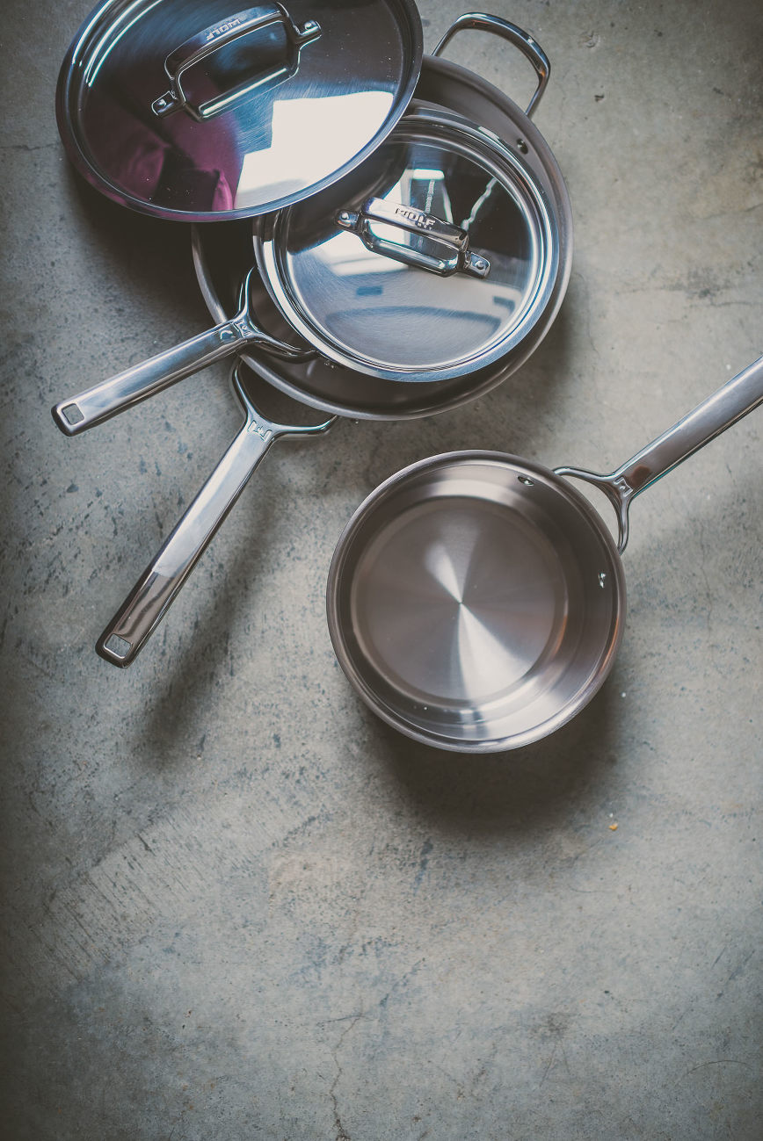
Input: Give me the range from the camera to the riveted handle @ (194, 531).
Output: 60.8 centimetres
Input: Tell me the distance from the camera to the stainless steel saucepan @ (404, 256).
Output: 63.2 centimetres
Input: Can you tell how far the surface at (737, 76) is from the camera?
Output: 71.9 centimetres
Input: 42 centimetres: is the surface at (6, 444) farther than that from the camera?
Output: yes
Input: Find the depth of the surface at (527, 323).
Output: 63.0 centimetres
Input: depth of the surface at (750, 862)
Output: 69.0 centimetres
